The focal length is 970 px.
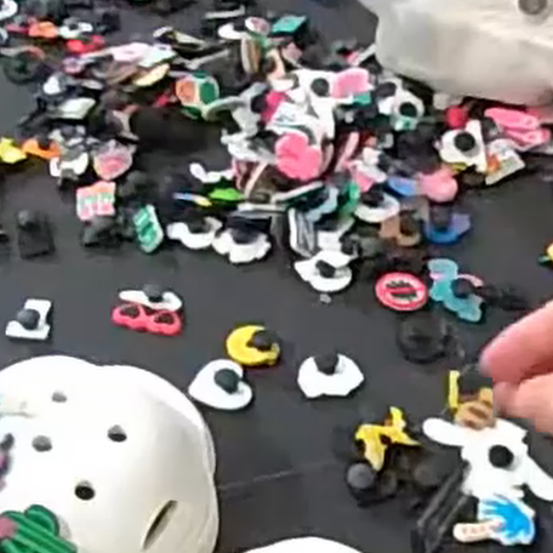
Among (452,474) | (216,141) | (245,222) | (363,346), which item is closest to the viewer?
(452,474)

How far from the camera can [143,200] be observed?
1.784 feet

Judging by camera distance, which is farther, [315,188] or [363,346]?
[315,188]

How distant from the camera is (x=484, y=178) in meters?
0.572

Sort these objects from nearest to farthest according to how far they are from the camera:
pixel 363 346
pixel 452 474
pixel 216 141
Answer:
pixel 452 474, pixel 363 346, pixel 216 141

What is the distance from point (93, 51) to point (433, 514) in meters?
0.414

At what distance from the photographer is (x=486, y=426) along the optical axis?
0.430 meters

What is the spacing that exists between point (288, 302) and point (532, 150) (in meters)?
0.193

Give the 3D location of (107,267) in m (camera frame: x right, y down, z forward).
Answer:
(-0.090, -0.005, 0.512)

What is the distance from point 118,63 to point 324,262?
230 millimetres

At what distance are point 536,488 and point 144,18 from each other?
45.7 cm

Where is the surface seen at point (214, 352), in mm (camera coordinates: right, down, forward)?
(-30, 36, 465)

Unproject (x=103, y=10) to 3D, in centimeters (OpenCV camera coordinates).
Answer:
(-12.8, -19.7, 71.7)

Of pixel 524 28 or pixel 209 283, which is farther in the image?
pixel 524 28

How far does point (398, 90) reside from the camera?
2.009 ft

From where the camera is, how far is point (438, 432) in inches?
16.77

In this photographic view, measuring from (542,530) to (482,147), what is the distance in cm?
24.6

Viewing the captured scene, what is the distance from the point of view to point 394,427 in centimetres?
42.4

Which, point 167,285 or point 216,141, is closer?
point 167,285

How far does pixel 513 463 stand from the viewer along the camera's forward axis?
0.417 m

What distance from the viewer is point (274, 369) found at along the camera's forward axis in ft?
1.513

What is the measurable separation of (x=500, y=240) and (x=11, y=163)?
11.09 inches

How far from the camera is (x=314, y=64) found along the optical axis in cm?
64.9
